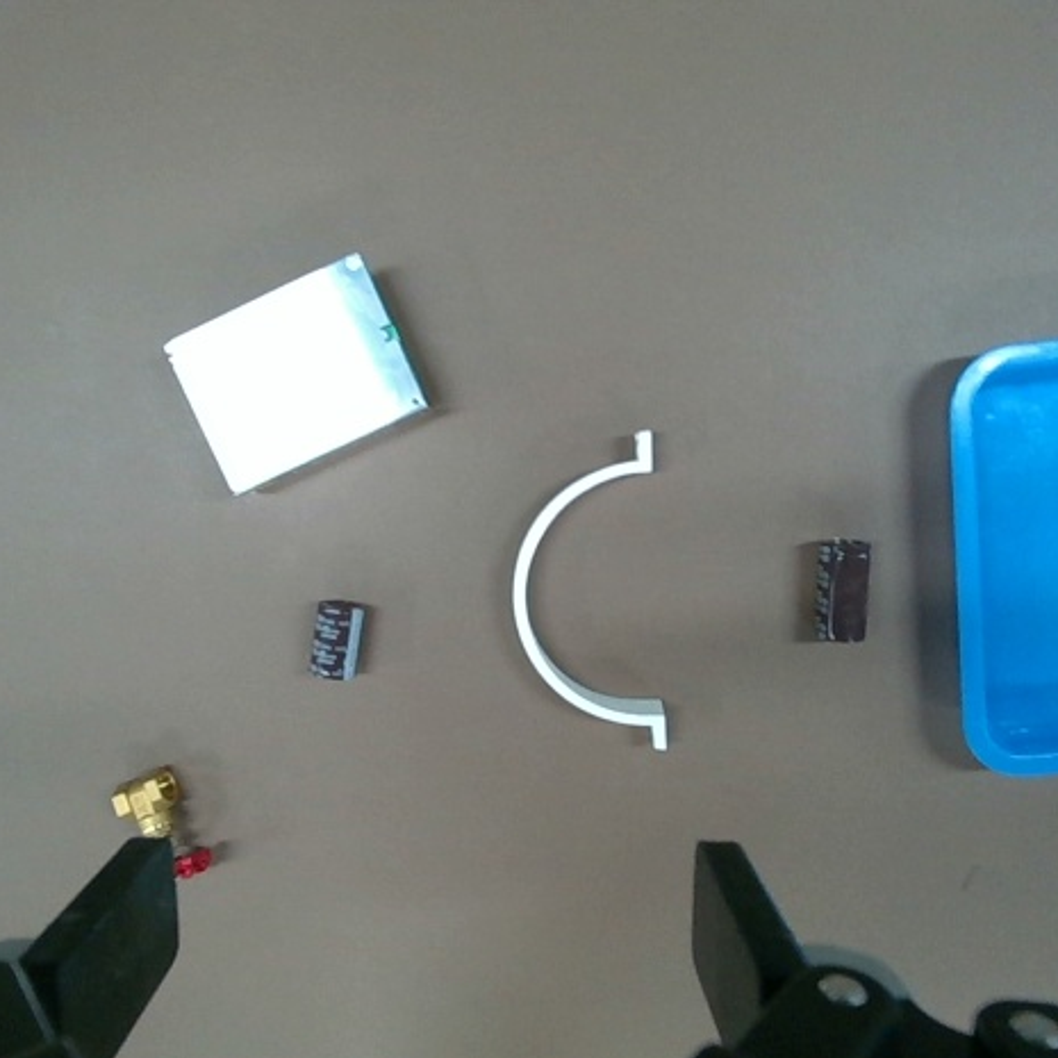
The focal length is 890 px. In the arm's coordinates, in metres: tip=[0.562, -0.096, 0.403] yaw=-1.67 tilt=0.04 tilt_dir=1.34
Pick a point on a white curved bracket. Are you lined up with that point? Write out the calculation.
White curved bracket: pixel (626, 711)
Going straight down, the gripper lands at: (499, 598)
Gap right in the picture ~ 0.079 m
Gap up in the picture ~ -0.070 m
Picture right, in the arm's axes = (cos(yaw), sin(yaw)) = (cos(-1.67), sin(-1.67)) = (-0.099, -0.995)
Picture up, in the arm's axes = (-sin(yaw), cos(yaw)) = (0.995, -0.099)
Move = gap right * picture right + gap up * picture up = 0.079 * (-0.099, -0.995) + (-0.070) * (0.995, -0.099) = (-0.077, -0.072) m
Goal = tip + move = (0.562, -0.096) + (-0.077, -0.072) = (0.485, -0.168) m
Distance to move = sqrt((-0.077)**2 + (-0.072)**2) = 0.105 m
Lined up (within 0.02 m)? 0.105 >= 0.02, so no
